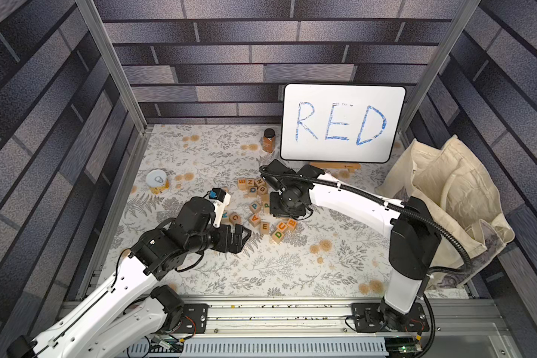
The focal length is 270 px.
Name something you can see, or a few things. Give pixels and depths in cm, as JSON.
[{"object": "brown spice jar", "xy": [269, 139], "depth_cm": 108.1}, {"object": "white dry-erase board", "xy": [320, 122], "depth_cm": 98.0}]
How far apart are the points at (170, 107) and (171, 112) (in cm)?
2.9
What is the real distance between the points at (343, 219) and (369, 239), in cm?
10.2
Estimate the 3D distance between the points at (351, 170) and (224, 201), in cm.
59.5
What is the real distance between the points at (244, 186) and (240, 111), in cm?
37.3
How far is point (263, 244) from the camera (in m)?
0.90
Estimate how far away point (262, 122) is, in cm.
127.3
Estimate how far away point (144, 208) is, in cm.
97.4
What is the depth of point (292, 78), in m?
1.09
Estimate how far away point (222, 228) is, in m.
0.65
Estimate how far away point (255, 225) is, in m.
0.92
